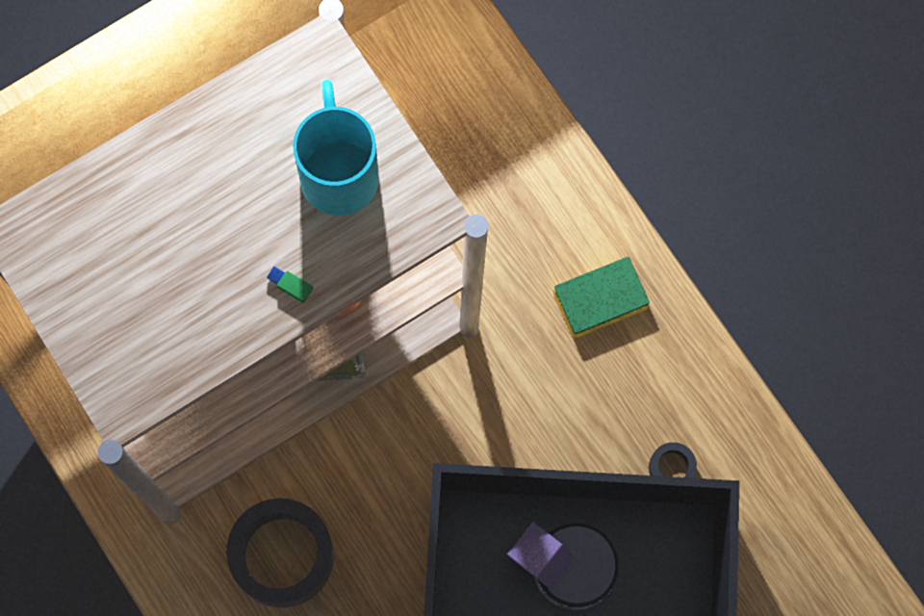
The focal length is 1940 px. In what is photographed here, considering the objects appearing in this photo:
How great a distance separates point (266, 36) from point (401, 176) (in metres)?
0.374

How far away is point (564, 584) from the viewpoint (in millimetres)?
1950

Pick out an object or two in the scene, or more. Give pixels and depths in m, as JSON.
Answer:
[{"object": "can", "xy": [583, 569], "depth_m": 1.954}, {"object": "sponge", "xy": [601, 296], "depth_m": 2.034}]

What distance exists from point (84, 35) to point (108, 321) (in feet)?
4.473

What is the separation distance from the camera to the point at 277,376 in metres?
1.833

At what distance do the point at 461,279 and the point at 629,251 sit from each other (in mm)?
283

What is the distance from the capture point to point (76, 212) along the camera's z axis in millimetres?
1677

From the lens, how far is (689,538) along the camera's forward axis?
1.998 m

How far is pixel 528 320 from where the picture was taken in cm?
205.4

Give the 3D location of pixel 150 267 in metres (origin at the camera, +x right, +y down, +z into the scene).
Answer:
(-0.267, -0.035, 1.666)

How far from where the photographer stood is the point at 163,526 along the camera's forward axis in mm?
1996

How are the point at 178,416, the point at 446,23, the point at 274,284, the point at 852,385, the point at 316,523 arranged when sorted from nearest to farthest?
the point at 274,284, the point at 178,416, the point at 316,523, the point at 446,23, the point at 852,385

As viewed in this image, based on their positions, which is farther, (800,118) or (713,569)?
(800,118)

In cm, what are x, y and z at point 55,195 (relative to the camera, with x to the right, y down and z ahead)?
(-35.2, -9.7, 168.0)

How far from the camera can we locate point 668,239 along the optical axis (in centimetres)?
285.6

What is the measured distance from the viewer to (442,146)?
6.888ft

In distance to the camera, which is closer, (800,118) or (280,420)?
(280,420)

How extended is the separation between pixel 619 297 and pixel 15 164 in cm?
63.0
